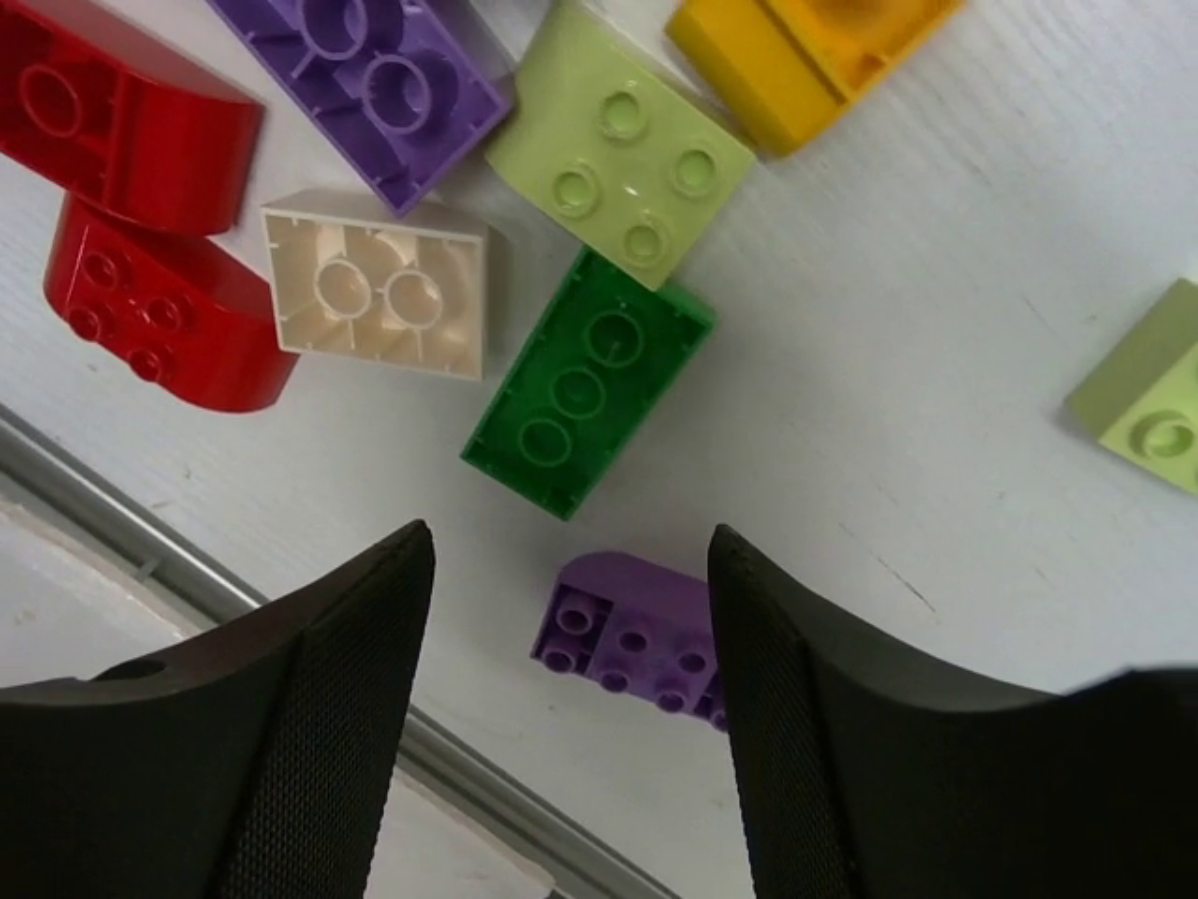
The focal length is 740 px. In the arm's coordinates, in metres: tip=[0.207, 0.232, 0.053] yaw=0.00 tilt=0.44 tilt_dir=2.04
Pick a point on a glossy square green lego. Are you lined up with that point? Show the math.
Glossy square green lego: at (605, 141)
Spot straight below the gripper: (600, 469)
Error right in the image ≈ 0.002 m
Error up in the image ≈ 0.074 m
Image right, in the arm's axes = (cos(yaw), sin(yaw)) = (cos(0.00), sin(0.00)) = (1.000, 0.000)
Image up, in the arm's axes = (-sin(yaw), cos(yaw)) = (0.000, 1.000)
Move = error right × image right + error up × image up = 0.002 × (1.000, 0.000) + 0.074 × (0.000, 1.000) = (0.002, 0.074) m
Target = tip + move = (0.207, 0.232) + (0.002, 0.074) = (0.209, 0.306) m
Distance to move = √(0.002² + 0.074²) = 0.074 m
Lined up (within 0.02 m)? 0.074 ≥ 0.02, so no
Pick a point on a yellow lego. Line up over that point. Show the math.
Yellow lego: at (788, 64)
Spot straight below the gripper: (600, 469)
Error right in the image ≈ 0.033 m
Error up in the image ≈ 0.087 m
Image right, in the arm's axes = (cos(yaw), sin(yaw)) = (cos(0.00), sin(0.00)) = (1.000, 0.000)
Image up, in the arm's axes = (-sin(yaw), cos(yaw)) = (0.000, 1.000)
Move = error right × image right + error up × image up = 0.033 × (1.000, 0.000) + 0.087 × (0.000, 1.000) = (0.033, 0.087) m
Target = tip + move = (0.207, 0.232) + (0.033, 0.087) = (0.240, 0.319) m
Distance to move = √(0.033² + 0.087²) = 0.093 m
Lined up already (within 0.02 m)? 0.093 ≥ 0.02, so no
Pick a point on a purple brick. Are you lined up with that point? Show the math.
Purple brick: at (626, 626)
Spot straight below the gripper: (600, 469)
Error right in the image ≈ 0.009 m
Error up in the image ≈ -0.040 m
Image right, in the arm's axes = (cos(yaw), sin(yaw)) = (cos(0.00), sin(0.00)) = (1.000, 0.000)
Image up, in the arm's axes = (-sin(yaw), cos(yaw)) = (0.000, 1.000)
Move = error right × image right + error up × image up = 0.009 × (1.000, 0.000) + (-0.040) × (0.000, 1.000) = (0.009, -0.040) m
Target = tip + move = (0.207, 0.232) + (0.009, -0.040) = (0.216, 0.192) m
Distance to move = √(0.009² + (-0.040)²) = 0.041 m
Lined up (within 0.02 m)? 0.041 ≥ 0.02, so no
